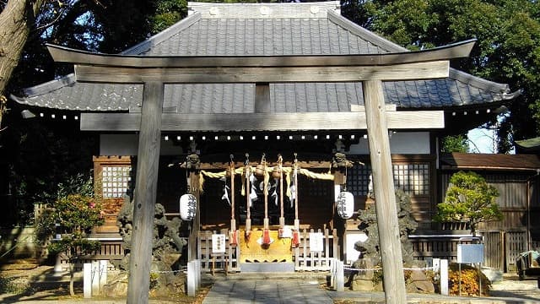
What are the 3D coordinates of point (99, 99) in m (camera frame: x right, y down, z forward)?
(-4.53, -1.40, 17.89)

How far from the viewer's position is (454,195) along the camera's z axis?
16.5 m

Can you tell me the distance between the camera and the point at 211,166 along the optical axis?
1692 cm

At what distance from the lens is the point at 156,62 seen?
8.56 meters

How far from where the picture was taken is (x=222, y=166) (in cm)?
1688

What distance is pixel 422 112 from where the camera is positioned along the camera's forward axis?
9000mm

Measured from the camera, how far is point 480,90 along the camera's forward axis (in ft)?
57.9

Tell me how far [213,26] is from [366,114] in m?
14.0

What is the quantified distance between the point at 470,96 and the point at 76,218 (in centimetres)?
1016

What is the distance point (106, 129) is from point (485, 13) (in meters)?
22.3

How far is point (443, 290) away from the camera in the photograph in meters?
14.3

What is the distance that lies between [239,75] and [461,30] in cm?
2149

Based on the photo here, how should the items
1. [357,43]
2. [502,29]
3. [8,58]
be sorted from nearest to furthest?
[8,58], [357,43], [502,29]

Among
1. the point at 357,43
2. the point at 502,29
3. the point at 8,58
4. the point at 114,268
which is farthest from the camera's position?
the point at 502,29

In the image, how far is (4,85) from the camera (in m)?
8.06

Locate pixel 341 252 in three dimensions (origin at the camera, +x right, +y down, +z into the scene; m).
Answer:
(1.85, 2.62, 17.53)

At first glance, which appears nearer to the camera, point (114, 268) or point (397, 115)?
point (397, 115)

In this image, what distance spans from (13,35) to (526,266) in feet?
49.9

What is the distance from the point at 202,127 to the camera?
886 cm

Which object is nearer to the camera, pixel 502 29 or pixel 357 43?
pixel 357 43

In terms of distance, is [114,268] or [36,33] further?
[36,33]

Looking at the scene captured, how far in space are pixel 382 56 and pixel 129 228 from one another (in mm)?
8710

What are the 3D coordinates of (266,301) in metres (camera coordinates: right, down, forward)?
(-0.07, 2.85, 12.92)
